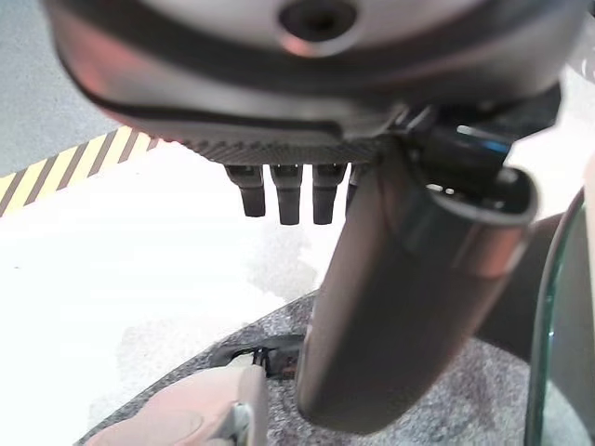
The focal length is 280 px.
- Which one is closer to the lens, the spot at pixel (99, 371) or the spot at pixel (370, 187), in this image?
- The spot at pixel (370, 187)
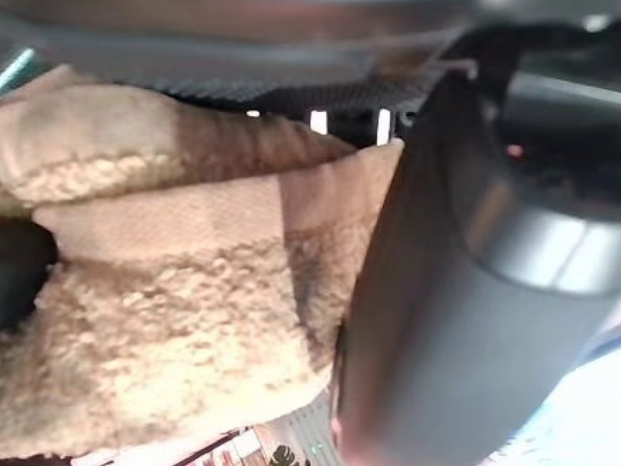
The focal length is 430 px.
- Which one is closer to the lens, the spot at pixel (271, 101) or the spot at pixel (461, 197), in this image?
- The spot at pixel (461, 197)
